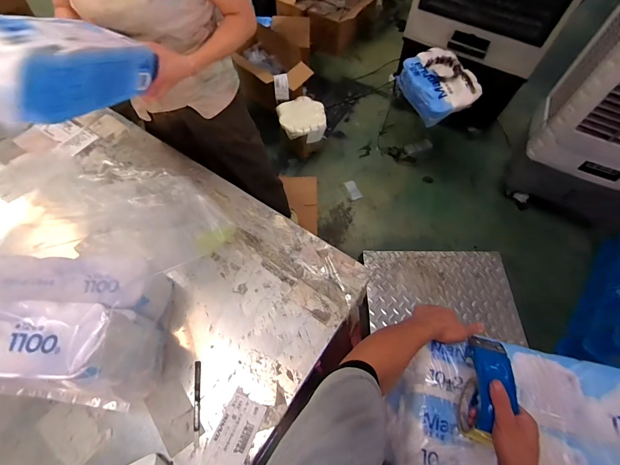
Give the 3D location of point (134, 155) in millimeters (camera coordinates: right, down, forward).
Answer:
(-538, -237, 996)

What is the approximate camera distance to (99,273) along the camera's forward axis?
2.174ft

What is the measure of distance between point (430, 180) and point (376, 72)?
36.34 inches

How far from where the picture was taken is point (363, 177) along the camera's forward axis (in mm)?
2031

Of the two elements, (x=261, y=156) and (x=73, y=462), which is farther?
(x=261, y=156)

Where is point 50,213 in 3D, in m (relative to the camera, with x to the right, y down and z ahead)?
(-0.682, -0.049, 0.853)

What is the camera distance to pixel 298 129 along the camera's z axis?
1.870m

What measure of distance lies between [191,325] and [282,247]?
0.284 metres

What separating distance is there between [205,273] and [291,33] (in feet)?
7.206

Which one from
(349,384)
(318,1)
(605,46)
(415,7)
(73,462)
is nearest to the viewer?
(349,384)

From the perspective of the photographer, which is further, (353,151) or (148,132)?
(353,151)

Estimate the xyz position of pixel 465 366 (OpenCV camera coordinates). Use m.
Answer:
(0.290, 0.251, 0.606)

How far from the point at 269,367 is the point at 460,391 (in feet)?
1.248

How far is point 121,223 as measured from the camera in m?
0.859

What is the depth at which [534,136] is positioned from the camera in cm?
170.7

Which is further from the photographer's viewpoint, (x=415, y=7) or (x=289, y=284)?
(x=415, y=7)

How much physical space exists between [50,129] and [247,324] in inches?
35.84

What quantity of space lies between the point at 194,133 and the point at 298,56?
1.263 metres

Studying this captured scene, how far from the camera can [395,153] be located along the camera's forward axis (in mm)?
2066

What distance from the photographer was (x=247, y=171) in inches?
44.17

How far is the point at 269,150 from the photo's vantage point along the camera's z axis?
1.958 m

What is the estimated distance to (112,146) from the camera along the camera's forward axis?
100.2cm

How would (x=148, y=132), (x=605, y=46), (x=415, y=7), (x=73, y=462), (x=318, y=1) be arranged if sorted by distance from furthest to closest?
(x=318, y=1) → (x=415, y=7) → (x=605, y=46) → (x=148, y=132) → (x=73, y=462)
